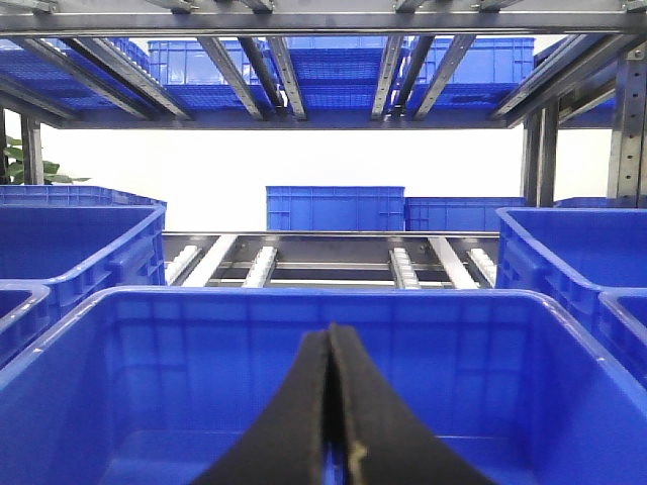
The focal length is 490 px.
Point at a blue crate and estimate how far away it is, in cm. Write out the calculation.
Location: (295, 207)
Edge pixels: (267, 208), (403, 209)
Span in the image = √((403 - 267)² + (209 - 208)²) = 136 px
Actual span ≈ 36.8 cm
Depth = focal length · actual span / span in the image = 490 · 36.8 / 136 = 132.6 cm
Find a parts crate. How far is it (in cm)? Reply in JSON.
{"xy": [45, 245], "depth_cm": 80.3}
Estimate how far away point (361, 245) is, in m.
1.073
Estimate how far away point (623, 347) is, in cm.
40.1
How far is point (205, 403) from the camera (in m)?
0.496
